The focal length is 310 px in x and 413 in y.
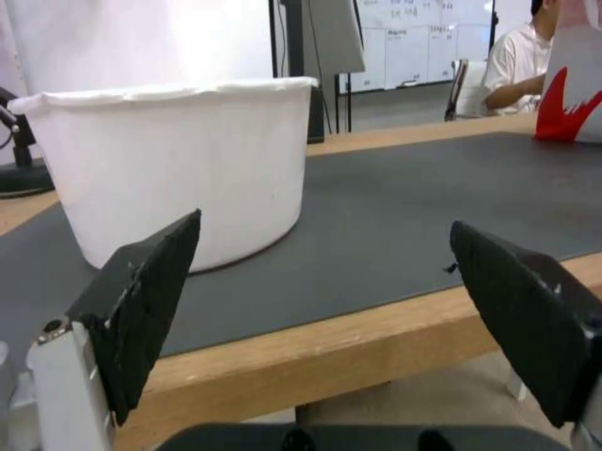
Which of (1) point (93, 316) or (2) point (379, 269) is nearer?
(1) point (93, 316)

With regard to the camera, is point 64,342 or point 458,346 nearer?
point 64,342

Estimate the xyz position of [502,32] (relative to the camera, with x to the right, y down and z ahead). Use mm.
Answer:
(1964, -1412, 2919)

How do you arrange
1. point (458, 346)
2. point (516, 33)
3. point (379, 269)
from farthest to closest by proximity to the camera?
point (516, 33) > point (379, 269) > point (458, 346)

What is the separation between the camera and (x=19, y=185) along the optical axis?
490 millimetres

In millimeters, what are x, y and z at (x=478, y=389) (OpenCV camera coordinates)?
(684, 470, 1156)

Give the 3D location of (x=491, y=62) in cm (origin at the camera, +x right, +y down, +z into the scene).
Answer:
(120.3, -77.5, 189.6)

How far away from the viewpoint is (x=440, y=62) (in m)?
2.834

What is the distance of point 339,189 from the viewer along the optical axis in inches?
15.22

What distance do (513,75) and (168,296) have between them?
2244mm

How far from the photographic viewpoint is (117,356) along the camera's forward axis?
0.074 metres

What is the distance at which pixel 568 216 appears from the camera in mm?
279

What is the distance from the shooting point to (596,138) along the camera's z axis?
0.465 metres

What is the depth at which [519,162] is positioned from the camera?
43.7 centimetres

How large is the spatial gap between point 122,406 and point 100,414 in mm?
14

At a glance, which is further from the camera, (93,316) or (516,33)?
(516,33)

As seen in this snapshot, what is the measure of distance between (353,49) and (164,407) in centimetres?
180.1

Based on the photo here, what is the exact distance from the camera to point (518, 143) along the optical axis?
0.549 metres

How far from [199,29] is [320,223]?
589 mm

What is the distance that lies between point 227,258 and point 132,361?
0.522 ft

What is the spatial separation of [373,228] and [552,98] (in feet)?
1.477

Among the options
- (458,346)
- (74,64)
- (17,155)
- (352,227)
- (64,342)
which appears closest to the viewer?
(64,342)

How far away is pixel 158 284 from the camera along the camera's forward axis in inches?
3.66
